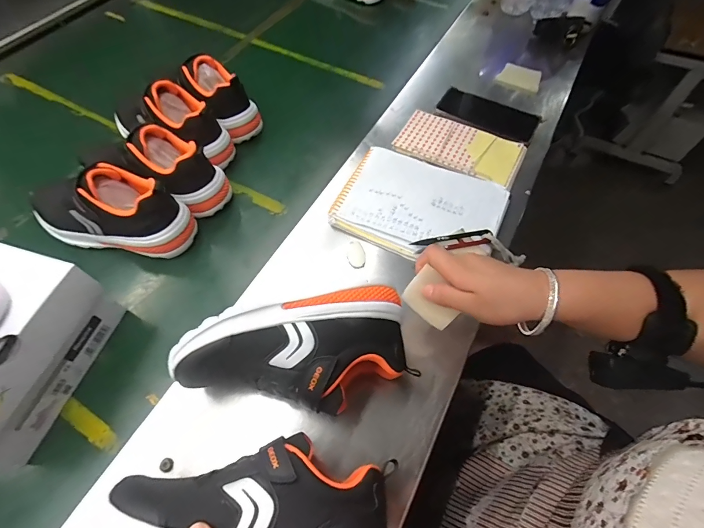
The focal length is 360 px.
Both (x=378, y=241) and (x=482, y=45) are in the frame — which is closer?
(x=378, y=241)

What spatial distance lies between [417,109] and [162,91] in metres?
0.40

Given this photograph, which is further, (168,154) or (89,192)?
(168,154)

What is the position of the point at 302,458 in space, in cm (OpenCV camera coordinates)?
(-4.0, 15.7, 29.0)

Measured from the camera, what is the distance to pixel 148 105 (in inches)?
20.64

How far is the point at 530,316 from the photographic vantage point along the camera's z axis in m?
0.31

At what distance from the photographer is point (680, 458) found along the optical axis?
197mm

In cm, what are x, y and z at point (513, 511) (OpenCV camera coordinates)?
(15.7, 24.1, 35.1)

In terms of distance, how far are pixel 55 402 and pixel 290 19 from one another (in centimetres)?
104.3

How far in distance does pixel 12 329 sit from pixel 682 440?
516 millimetres

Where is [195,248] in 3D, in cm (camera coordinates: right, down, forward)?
(-22.8, -2.3, 52.4)

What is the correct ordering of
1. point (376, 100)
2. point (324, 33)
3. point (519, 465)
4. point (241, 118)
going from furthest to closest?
point (324, 33), point (376, 100), point (241, 118), point (519, 465)

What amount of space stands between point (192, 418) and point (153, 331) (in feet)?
0.53

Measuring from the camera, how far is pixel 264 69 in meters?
0.76

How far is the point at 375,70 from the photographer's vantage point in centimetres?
101.2

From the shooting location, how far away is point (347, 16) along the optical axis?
0.92 metres

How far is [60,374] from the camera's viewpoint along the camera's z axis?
0.39m

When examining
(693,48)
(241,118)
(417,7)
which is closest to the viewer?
(241,118)

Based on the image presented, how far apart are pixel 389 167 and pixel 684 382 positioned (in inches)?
15.91

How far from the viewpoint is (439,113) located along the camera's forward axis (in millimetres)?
601

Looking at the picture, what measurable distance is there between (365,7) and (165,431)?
0.98 meters

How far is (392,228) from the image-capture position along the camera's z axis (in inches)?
18.79

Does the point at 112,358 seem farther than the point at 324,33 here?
No
